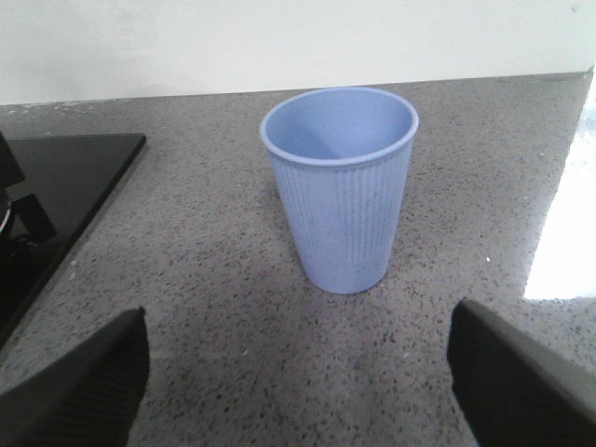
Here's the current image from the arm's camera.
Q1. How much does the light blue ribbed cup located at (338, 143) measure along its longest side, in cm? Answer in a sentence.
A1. A ruler laid along the light blue ribbed cup located at (338, 143) would read about 11.7 centimeters.

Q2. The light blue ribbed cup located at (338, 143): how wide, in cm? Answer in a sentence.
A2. The light blue ribbed cup located at (338, 143) is roughly 7.0 centimeters across.

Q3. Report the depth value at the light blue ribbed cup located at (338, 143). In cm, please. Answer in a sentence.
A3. From the lens, the light blue ribbed cup located at (338, 143) is about 28.7 centimeters away.

